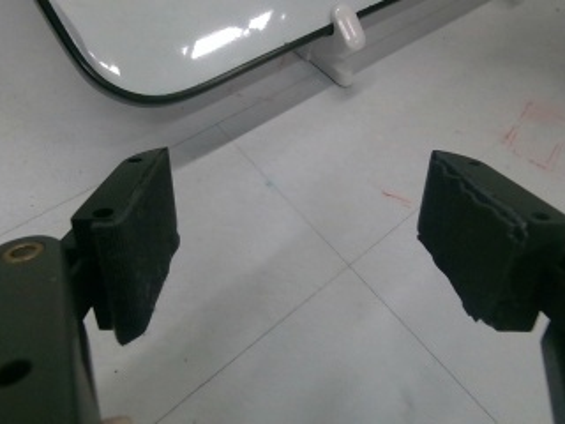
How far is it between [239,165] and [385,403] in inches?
4.38

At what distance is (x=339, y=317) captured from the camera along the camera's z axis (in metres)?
0.143

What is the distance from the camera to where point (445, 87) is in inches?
8.53

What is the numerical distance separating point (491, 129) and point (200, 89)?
15.1 cm

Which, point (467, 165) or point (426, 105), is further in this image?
point (426, 105)

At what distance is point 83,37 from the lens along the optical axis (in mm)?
134

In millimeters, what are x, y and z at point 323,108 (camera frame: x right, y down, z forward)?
(21, -53, 198)

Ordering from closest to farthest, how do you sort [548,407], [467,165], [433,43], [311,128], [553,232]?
[553,232] < [467,165] < [548,407] < [311,128] < [433,43]

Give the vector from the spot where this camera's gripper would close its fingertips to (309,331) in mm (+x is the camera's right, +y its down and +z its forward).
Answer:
(7, 48, 31)

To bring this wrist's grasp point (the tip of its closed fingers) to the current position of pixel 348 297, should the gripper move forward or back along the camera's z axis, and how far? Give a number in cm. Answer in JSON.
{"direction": "forward", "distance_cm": 3.9}

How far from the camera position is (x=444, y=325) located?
0.477 ft

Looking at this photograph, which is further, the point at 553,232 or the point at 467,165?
the point at 467,165

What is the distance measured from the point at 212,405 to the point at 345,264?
0.232 ft

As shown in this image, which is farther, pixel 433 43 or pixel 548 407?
pixel 433 43

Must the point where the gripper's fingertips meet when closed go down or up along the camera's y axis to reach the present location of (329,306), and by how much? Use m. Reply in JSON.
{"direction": "down", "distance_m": 0.040}

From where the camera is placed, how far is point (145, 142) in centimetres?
17.6

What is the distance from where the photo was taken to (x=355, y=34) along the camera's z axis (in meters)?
0.183

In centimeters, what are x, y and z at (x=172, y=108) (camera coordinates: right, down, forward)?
(-5.5, -5.1, 18.9)

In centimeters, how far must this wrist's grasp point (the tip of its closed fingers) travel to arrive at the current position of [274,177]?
6.6

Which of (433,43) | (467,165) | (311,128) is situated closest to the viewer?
(467,165)

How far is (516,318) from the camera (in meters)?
0.084

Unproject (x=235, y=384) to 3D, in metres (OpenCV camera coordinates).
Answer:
(-0.016, 0.057, 0.127)

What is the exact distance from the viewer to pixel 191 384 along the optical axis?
0.126m

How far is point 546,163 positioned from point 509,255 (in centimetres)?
14.8

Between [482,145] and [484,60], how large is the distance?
7.1 cm

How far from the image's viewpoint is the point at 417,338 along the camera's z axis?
0.465 ft

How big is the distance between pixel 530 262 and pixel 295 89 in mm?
153
